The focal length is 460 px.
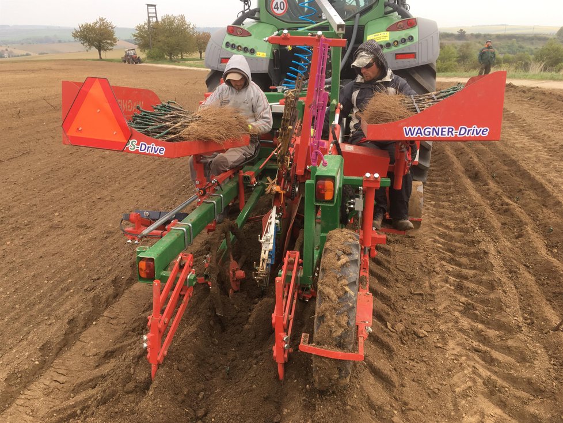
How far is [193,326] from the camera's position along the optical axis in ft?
10.3

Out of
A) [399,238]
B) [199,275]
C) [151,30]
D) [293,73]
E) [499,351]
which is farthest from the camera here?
[151,30]

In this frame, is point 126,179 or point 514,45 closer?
point 126,179

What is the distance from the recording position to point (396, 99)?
11.0 ft

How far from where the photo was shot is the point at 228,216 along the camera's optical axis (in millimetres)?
4656

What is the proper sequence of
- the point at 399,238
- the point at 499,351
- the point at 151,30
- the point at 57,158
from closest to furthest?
the point at 499,351 → the point at 399,238 → the point at 57,158 → the point at 151,30

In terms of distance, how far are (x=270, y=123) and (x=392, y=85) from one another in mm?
1108

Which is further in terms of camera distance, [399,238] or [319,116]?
[399,238]

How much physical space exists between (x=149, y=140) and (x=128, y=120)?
1.06 m

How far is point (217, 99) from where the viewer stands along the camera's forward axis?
421 centimetres

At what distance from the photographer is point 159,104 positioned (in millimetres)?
3992

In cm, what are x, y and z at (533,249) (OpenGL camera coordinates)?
(227, -34, -416)

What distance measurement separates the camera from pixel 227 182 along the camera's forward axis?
3.87 metres

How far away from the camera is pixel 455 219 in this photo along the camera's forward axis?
4934 mm

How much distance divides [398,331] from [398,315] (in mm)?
208

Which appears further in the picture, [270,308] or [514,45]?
[514,45]

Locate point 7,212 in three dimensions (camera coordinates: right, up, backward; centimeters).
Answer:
(-314, -1, -528)

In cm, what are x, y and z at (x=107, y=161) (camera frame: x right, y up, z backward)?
(-273, 78, -723)

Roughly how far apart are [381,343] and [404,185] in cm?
132

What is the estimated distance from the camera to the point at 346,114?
420 cm

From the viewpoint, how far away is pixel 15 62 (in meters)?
28.8

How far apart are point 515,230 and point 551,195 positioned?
97 centimetres

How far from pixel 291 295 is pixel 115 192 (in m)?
4.09
